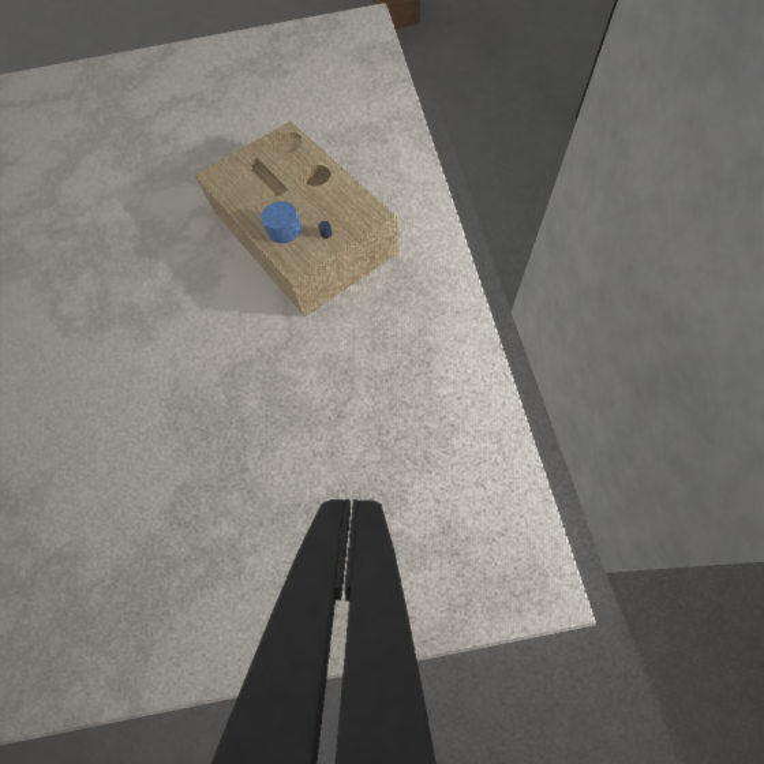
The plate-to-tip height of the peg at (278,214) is 18 millimetres.
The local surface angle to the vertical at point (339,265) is 0 deg.
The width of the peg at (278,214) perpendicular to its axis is 30 millimetres.
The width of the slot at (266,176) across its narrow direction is 14 millimetres.
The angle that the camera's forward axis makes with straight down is 25 deg.
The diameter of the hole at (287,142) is 30 millimetres.
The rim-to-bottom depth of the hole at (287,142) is 5 millimetres.
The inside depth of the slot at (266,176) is 8 millimetres.
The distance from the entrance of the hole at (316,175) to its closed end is 14 millimetres.
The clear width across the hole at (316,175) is 27 millimetres.
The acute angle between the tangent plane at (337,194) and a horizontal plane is 0 deg.
